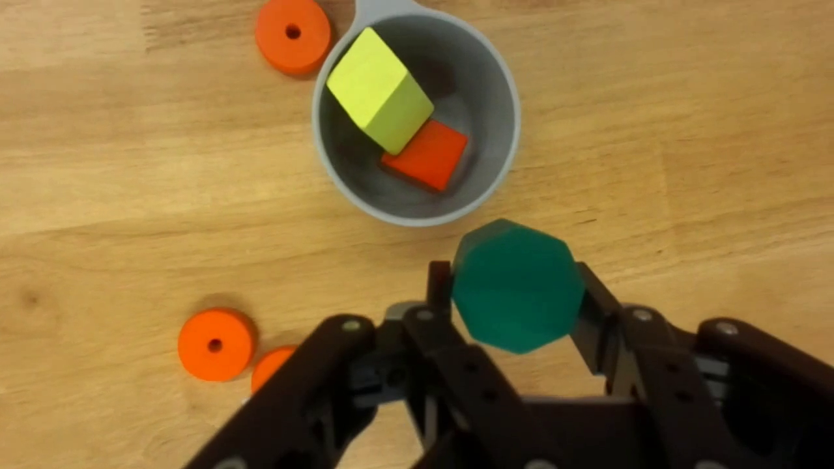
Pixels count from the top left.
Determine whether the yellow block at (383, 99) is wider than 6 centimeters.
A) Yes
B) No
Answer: B
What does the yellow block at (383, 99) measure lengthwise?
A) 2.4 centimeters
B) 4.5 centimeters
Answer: B
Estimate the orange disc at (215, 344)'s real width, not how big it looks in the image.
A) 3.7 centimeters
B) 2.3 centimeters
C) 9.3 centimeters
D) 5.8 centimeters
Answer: A
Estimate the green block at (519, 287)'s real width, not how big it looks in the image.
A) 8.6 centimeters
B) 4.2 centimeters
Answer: B
